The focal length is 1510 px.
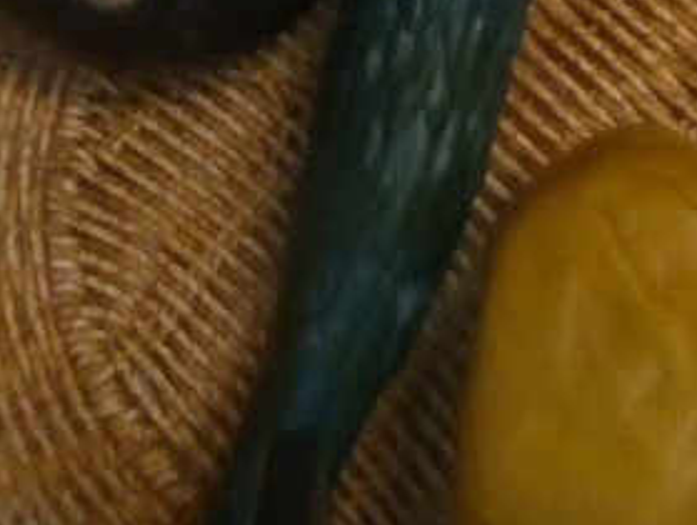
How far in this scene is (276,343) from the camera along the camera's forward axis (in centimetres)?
28.4

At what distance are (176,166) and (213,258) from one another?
0.021m

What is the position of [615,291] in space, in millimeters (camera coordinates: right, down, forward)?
(44, 5, 249)

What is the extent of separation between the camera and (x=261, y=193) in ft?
1.024

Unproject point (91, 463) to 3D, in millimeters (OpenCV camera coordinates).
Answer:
(-52, 41, 308)

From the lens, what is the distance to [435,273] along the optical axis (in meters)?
0.279

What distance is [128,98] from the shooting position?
1.034 feet

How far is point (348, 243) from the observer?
0.894ft

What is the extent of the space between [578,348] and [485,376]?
0.057ft

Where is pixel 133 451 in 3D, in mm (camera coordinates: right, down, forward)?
(-44, 38, 311)

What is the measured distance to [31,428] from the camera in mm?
308

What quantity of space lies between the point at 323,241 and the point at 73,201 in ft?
0.223

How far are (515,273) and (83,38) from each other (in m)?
0.090

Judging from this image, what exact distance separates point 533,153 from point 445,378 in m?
0.048

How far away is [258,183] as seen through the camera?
312 millimetres

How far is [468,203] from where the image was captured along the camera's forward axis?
0.278 m

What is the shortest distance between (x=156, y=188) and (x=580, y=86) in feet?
0.296

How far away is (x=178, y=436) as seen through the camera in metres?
0.311
